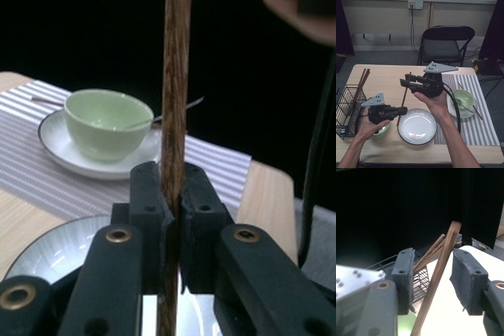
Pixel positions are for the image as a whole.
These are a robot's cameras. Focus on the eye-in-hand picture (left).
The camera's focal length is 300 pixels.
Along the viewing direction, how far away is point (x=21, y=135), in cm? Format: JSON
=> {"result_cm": 43}
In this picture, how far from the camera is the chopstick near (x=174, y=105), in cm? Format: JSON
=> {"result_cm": 8}
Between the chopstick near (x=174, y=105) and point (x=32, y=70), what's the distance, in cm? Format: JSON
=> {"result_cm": 149}
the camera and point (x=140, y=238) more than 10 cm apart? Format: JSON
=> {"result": false}
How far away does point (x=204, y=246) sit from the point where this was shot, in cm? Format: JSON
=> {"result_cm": 8}
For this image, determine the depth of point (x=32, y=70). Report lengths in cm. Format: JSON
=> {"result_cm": 136}
